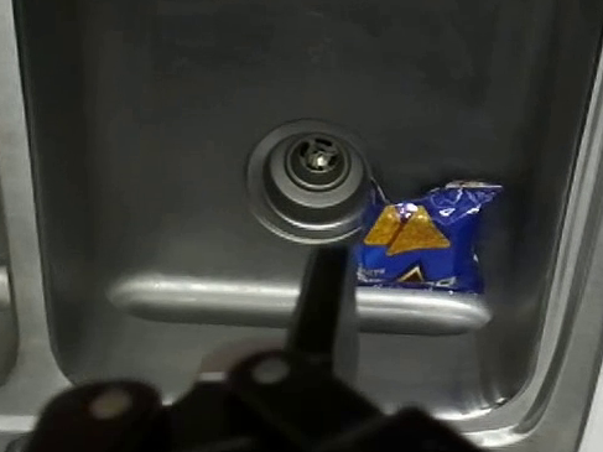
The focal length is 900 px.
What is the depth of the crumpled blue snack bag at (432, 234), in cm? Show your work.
Actual span ≈ 9.0 cm
Opposite edges: (364, 230), (478, 238)
Span in the image = √((478 − 364)² + (238 − 230)²) = 114 px
Depth = focal length × actual span / span in the image = 900 × 9.0 / 114 = 71.1 cm
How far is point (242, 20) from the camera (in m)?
0.676
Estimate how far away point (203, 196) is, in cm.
74.8
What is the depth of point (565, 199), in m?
0.641
